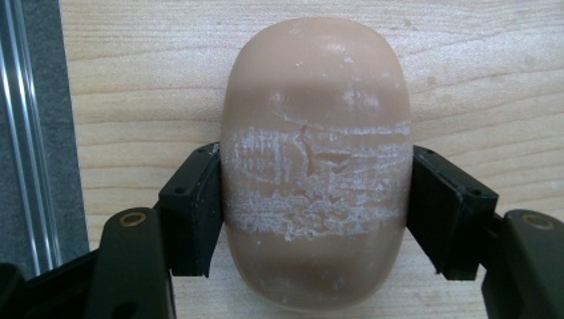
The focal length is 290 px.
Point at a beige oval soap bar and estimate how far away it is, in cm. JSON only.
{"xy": [315, 129], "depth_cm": 6.7}
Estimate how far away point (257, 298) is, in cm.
11.3
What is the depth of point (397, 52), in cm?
9.9
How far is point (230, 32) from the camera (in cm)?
9.9
